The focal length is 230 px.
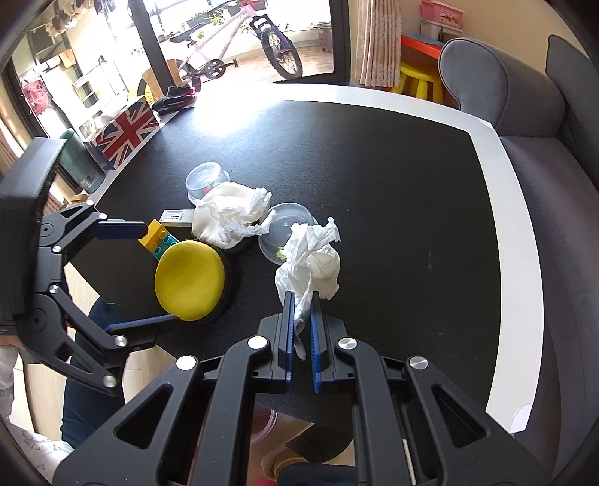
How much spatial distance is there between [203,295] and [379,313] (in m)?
0.147

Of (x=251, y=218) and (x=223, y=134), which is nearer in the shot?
(x=251, y=218)

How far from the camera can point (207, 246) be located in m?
0.189

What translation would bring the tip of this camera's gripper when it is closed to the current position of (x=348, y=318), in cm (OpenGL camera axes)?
(3.9, -2.6, -5.0)

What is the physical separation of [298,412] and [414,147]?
341 millimetres

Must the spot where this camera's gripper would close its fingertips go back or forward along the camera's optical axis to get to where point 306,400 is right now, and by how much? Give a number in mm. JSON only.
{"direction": "forward", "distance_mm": 19}

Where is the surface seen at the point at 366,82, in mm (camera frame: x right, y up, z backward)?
(377, 897, -1020)

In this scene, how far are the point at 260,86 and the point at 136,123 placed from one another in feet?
1.005

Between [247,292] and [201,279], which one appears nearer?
[201,279]

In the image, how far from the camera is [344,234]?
219 mm

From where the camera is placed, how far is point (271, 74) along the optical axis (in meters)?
1.324

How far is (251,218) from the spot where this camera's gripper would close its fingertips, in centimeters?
9.3

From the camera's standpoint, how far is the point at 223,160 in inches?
12.06

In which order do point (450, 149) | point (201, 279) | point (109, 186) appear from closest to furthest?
point (201, 279) → point (450, 149) → point (109, 186)

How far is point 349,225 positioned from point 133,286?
25.6 cm

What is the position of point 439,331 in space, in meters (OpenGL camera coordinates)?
(0.120, -0.076, -0.160)

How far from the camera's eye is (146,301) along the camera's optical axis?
20.7 centimetres

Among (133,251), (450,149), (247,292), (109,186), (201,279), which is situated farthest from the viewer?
(109,186)

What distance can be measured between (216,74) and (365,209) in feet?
5.194

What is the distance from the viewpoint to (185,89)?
480mm

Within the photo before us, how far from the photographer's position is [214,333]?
0.184 meters

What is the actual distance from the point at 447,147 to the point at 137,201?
0.484 meters

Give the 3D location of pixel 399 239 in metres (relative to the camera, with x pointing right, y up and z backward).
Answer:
(0.098, 0.003, -0.209)

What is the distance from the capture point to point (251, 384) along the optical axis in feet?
0.206

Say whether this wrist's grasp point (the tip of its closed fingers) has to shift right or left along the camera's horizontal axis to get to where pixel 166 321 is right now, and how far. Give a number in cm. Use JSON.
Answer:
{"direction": "left", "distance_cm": 8.9}

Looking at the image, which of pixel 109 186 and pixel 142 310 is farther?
pixel 109 186

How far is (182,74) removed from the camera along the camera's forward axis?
1109 mm
